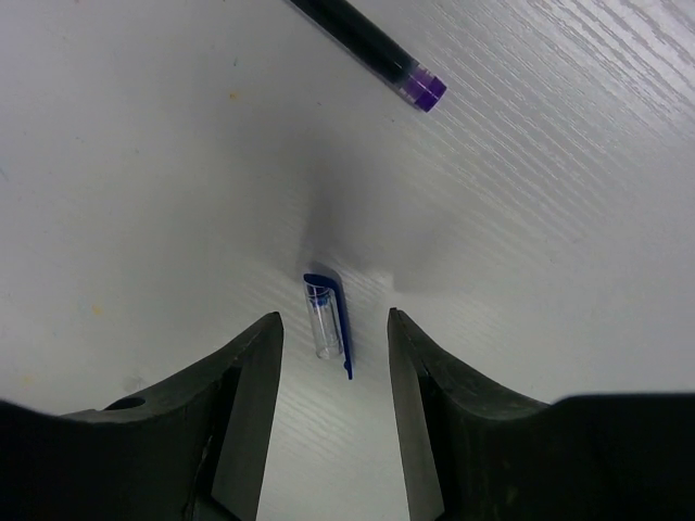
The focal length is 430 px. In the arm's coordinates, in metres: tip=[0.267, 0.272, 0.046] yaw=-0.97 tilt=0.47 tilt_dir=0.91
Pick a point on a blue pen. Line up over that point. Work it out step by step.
Blue pen: pixel (324, 295)
Where the gripper would land: (343, 294)
Offset right in the picture ≈ -0.006 m
Offset up in the picture ≈ 0.000 m
Picture right, in the arm's axes = (cos(yaw), sin(yaw)) = (cos(-0.97), sin(-0.97)) = (0.565, -0.825)
Picture up, in the arm's axes = (-sin(yaw), cos(yaw)) = (0.825, 0.565)
Move = offset right * picture right + offset up * picture up = -0.006 * (0.565, -0.825) + 0.000 * (0.825, 0.565) = (-0.003, 0.005) m
Target = tip + move = (0.267, 0.272) + (-0.003, 0.005) = (0.264, 0.277) m
Length of the move = sqrt((-0.003)^2 + 0.005^2) = 0.006 m
Lined up to begin with (within 0.02 m)? 0.006 < 0.02, so yes
